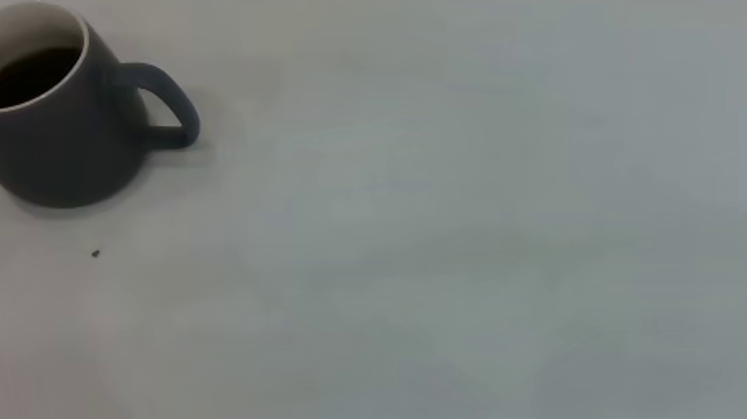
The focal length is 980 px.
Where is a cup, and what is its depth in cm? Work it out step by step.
Pixel: (54, 128)
Edge pixels: (91, 26), (91, 204)
Size in the image = 204 - 26 = 178 px
True size ≈ 10.3 cm
Distance = focal length × true size / size in the image = 980 × 10.3 / 178 = 56.7 cm
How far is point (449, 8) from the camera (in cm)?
65.0
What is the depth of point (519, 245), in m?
0.56
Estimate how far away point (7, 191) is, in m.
0.59
